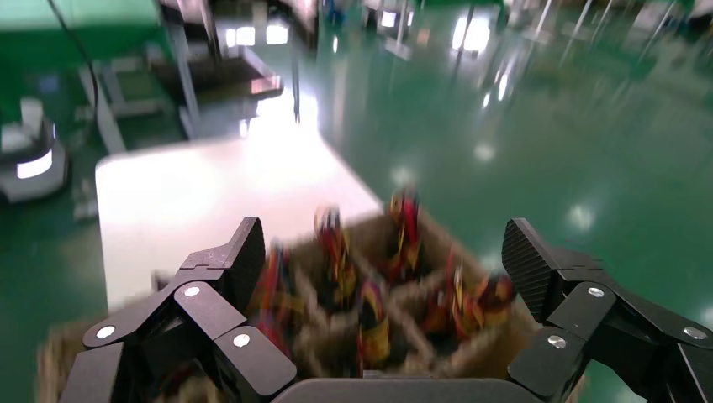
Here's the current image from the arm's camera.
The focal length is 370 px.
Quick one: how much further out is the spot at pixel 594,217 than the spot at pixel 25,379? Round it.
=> ~0.9 meters
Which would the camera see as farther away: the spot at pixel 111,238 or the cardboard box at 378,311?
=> the spot at pixel 111,238
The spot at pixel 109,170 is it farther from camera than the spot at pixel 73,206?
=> no
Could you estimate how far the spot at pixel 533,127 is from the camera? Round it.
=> ~2.5 meters
